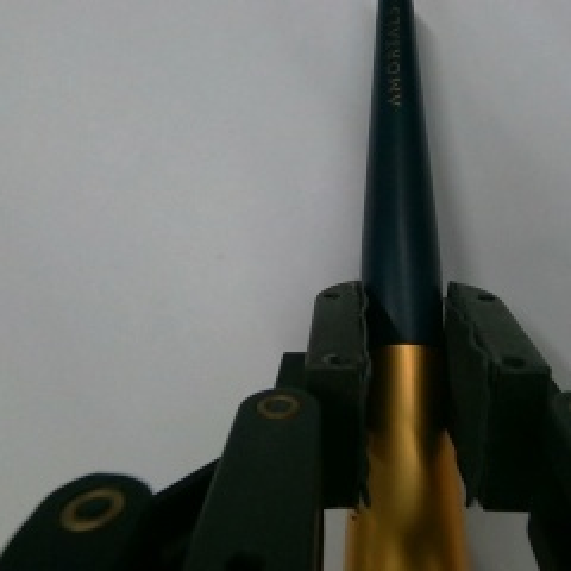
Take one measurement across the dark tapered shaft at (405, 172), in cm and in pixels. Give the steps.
Real size ~ 1.2 cm
Edge pixels: (367, 174), (429, 171)
Size in the image = sqrt((429 - 367)**2 + (174 - 171)**2) = 62 px
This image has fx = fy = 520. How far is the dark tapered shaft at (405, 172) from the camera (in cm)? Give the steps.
Depth = focal length * real size / size in the image = 520 * 1.2 / 62 = 10.1 cm
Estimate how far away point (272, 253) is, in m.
0.132
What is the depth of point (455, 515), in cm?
7.7
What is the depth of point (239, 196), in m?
0.137
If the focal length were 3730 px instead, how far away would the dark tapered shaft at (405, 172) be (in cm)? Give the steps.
Depth = focal length * real size / size in the image = 3730 * 1.2 / 62 = 72.2 cm
